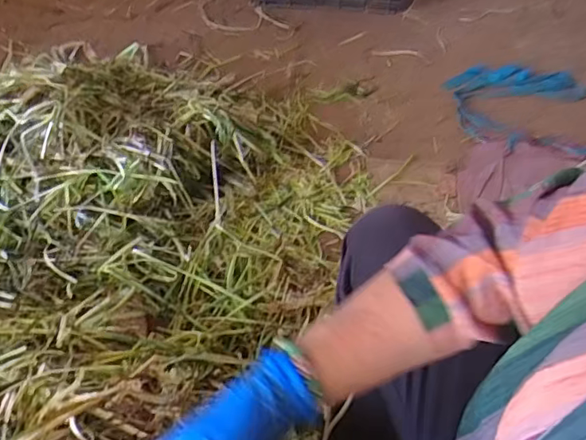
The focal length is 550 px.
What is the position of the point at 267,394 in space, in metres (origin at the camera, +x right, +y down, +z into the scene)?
(-0.016, 0.113, 0.355)

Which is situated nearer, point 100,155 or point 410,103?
point 100,155

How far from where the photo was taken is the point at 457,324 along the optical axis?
0.389m

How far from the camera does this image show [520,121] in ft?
4.331

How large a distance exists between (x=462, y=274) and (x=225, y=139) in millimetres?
789

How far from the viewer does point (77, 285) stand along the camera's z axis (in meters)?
0.930

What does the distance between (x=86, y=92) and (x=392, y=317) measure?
0.871m

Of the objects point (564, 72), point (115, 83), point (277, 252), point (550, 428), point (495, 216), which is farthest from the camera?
point (564, 72)

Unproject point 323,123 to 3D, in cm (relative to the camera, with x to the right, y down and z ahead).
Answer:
(7.3, -22.9, 129.9)

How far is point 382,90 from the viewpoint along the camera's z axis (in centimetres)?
140.6

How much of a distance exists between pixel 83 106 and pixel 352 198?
1.797ft

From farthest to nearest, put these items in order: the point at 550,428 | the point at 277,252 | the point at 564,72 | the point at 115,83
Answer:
the point at 564,72 → the point at 115,83 → the point at 277,252 → the point at 550,428

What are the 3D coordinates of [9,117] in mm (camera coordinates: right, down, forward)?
(-506, -182, 981)

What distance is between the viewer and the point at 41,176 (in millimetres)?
1012

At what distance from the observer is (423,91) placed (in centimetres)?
142.0

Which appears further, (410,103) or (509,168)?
(410,103)

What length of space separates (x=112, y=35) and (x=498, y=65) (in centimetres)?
108.7

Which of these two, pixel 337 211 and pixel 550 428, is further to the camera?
pixel 337 211

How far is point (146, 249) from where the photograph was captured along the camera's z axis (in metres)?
0.980

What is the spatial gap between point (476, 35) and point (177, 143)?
1009 millimetres

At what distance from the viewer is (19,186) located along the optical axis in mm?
1007

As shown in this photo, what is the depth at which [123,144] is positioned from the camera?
3.409 ft

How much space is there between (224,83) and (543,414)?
3.922 feet
